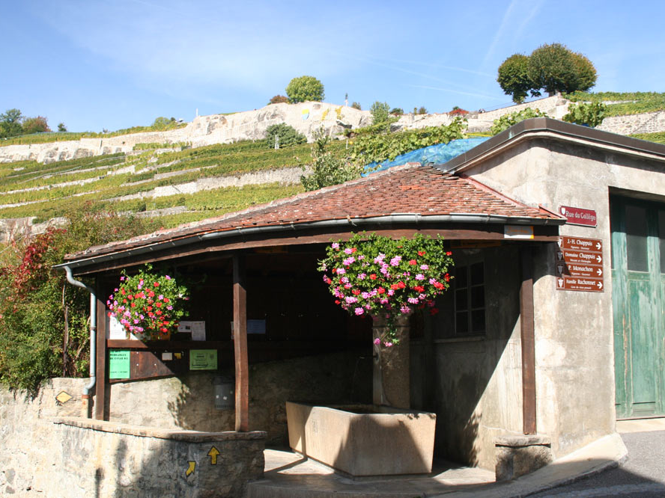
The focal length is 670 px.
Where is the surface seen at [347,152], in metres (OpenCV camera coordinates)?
(0.34, -2.25, 15.65)

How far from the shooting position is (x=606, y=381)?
715cm

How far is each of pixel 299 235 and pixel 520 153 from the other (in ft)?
8.61

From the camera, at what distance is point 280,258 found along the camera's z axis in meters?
9.67

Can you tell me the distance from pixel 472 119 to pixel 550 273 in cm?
5685

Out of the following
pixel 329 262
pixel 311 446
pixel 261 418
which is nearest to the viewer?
pixel 329 262

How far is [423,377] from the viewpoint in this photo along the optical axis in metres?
8.99

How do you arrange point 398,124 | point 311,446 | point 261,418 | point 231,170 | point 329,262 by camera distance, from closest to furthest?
point 329,262
point 311,446
point 261,418
point 231,170
point 398,124

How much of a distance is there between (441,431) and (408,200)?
132 inches

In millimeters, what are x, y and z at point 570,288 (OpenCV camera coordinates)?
(2501, 413, 7049)

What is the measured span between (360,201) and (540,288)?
6.94ft

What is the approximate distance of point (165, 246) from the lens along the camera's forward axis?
7.72 metres

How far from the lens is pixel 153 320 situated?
8523mm

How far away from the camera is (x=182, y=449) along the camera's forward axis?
6805mm

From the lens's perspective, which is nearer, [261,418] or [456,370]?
[456,370]

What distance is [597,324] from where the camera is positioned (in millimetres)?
7179

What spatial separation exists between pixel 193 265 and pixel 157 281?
977 mm

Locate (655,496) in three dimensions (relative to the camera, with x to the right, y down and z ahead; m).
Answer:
(2.58, 1.98, 5.33)

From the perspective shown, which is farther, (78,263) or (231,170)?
(231,170)

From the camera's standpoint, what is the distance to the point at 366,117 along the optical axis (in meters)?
75.6

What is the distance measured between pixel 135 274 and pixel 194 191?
1653 inches

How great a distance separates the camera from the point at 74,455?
8772mm
